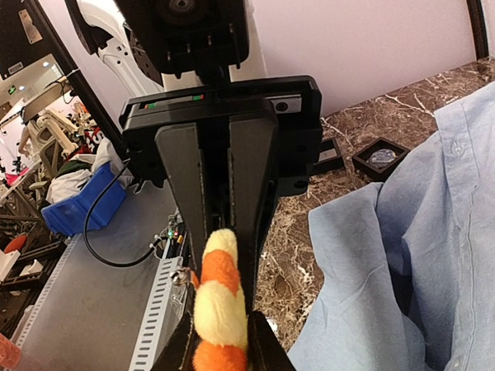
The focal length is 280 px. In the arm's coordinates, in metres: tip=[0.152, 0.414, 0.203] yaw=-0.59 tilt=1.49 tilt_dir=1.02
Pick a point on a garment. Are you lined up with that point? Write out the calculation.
Garment: at (421, 227)
Where the gripper would land, going straight down: below the picture
Error right in the picture ≈ 0.126 m
Error up in the picture ≈ 0.082 m
Picture right, in the arm's axes = (cos(yaw), sin(yaw)) = (cos(-0.59), sin(-0.59)) = (0.831, -0.556)
Picture up, in the arm's axes = (-sin(yaw), cos(yaw)) = (0.556, 0.831)
Move = error right · picture right + error up · picture up = 0.126 · (0.831, -0.556) + 0.082 · (0.556, 0.831) = (0.150, -0.002) m
New position = tip + move = (0.152, 0.414) + (0.150, -0.002) = (0.302, 0.412) m
Distance to move = √(0.150² + (-0.002)²) = 0.150 m
Lined up (within 0.02 m)? 0.150 ≥ 0.02, so no
